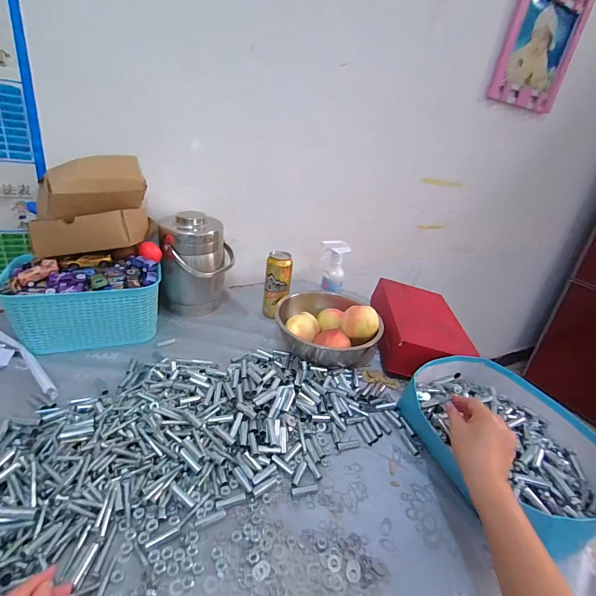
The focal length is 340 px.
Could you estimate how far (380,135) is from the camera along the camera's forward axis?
3.484ft

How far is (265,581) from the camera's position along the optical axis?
1.329 feet

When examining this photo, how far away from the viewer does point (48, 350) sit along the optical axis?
67.3 centimetres

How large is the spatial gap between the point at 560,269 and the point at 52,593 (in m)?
2.260

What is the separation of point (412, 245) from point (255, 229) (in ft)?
2.108

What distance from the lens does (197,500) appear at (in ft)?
1.538

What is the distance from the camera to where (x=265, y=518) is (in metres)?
0.464

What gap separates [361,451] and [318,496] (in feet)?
0.365

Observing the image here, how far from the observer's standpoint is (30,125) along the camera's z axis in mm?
671

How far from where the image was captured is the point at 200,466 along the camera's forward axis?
19.52 inches

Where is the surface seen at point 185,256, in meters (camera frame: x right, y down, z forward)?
(-0.264, -0.100, 0.802)

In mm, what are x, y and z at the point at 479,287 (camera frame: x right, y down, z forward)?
(1106, -71, 2080)

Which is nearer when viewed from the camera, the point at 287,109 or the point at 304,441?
the point at 304,441

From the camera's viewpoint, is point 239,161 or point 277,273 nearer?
point 277,273

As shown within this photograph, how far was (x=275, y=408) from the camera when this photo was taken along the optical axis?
22.75 inches

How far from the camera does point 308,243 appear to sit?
3.655 ft

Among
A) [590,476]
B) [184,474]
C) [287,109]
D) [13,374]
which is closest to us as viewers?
[184,474]

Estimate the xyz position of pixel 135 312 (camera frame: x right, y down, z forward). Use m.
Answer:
(-0.330, 0.028, 0.700)

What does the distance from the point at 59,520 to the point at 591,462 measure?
0.754 m

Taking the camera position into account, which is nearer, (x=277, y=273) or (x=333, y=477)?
(x=333, y=477)

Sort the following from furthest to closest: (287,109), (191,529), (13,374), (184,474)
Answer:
(287,109) → (13,374) → (184,474) → (191,529)

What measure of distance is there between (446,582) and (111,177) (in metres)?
0.825

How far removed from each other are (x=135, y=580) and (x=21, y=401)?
14.09 inches
